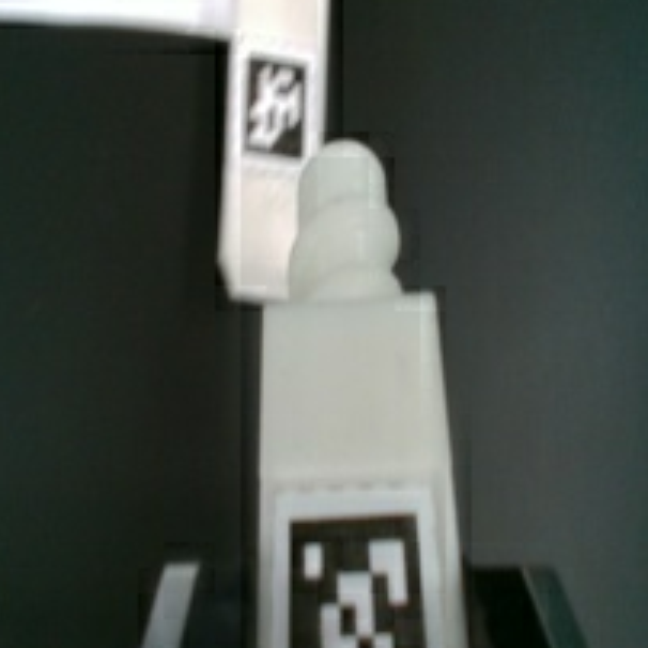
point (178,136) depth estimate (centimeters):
18.1
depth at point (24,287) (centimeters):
17.1
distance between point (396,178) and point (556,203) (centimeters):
6.1
